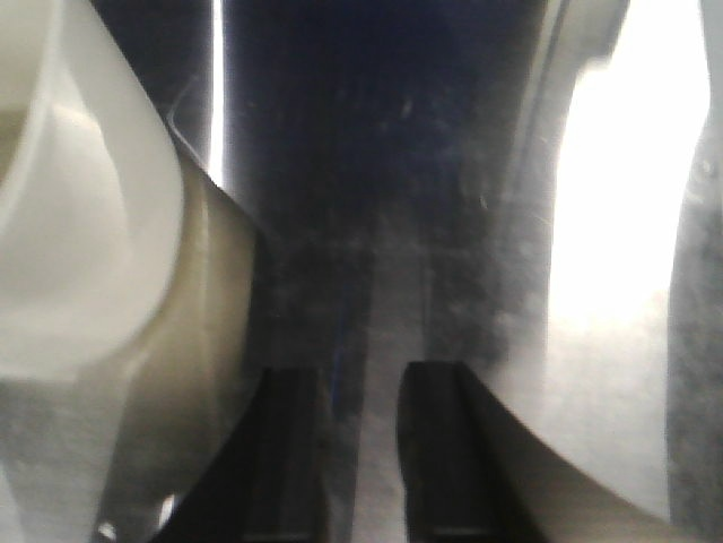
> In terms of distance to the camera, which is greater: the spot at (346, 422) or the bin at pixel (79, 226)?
the spot at (346, 422)
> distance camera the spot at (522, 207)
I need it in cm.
26.8 cm
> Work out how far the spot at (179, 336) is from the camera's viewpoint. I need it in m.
0.237 m
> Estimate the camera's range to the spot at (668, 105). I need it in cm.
28.9 cm
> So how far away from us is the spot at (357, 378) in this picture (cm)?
23.2 cm
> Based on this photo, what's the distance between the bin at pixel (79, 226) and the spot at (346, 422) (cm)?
12.2 cm
